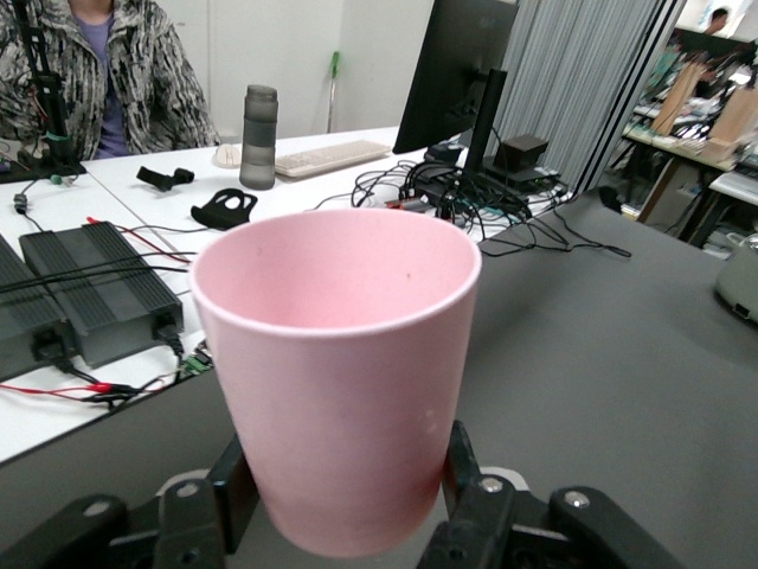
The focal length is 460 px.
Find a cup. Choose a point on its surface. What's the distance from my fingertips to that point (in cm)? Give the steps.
Where the fingertips would meet: pixel (354, 463), depth ~ 16.4 cm
Cup: pixel (338, 311), depth ~ 14.6 cm
Forward = object depth - fingertip depth = 14.6 - 16.4 = -1.8 cm
Right of the fingertips ~ -0.4 cm
Down from the fingertips ~ -5.5 cm
Straight-line distance = sqrt(forward**2 + right**2 + down**2) = sqrt((-1.8)**2 + (-0.4)**2 + (-5.5)**2) = 5.8 cm
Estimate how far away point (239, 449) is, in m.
0.137
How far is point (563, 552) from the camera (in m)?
0.101
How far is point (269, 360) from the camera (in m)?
0.089
